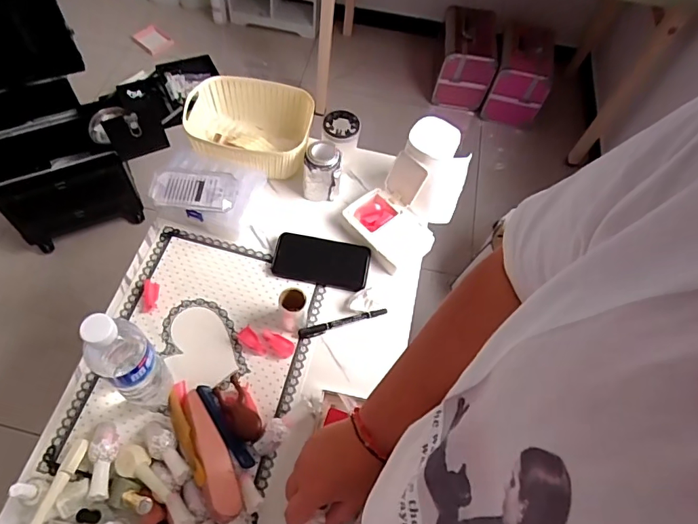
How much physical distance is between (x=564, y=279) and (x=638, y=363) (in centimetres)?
8.3

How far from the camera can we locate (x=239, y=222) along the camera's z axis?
775mm

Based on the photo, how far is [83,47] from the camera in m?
2.052

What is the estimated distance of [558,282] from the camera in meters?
0.288

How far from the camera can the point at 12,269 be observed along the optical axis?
1.447 metres

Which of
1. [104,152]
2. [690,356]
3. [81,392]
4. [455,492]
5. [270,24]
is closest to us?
[690,356]

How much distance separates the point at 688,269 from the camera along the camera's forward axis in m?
0.224

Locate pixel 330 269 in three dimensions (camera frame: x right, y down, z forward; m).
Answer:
(-0.031, 0.012, 0.763)

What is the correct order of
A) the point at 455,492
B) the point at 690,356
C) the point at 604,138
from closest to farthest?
the point at 690,356 → the point at 455,492 → the point at 604,138

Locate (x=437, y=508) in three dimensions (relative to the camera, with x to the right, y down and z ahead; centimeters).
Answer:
(5.7, 16.2, 31.8)

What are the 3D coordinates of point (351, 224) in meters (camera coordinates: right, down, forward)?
(0.002, -0.061, 0.778)

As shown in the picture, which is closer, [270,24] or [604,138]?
[604,138]

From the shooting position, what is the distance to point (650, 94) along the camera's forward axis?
1.615 m

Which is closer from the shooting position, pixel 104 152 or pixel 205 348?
pixel 205 348

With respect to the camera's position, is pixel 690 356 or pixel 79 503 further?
pixel 79 503

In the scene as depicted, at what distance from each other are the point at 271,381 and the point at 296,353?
0.171 feet

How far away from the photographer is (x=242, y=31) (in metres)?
2.183

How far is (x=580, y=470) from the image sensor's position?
0.203 metres

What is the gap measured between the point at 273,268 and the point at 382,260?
0.175 m

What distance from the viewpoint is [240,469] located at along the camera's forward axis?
22.69 inches

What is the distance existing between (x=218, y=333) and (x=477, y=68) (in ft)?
5.442

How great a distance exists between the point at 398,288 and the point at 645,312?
52.8 centimetres

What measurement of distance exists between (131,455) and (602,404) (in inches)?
21.67
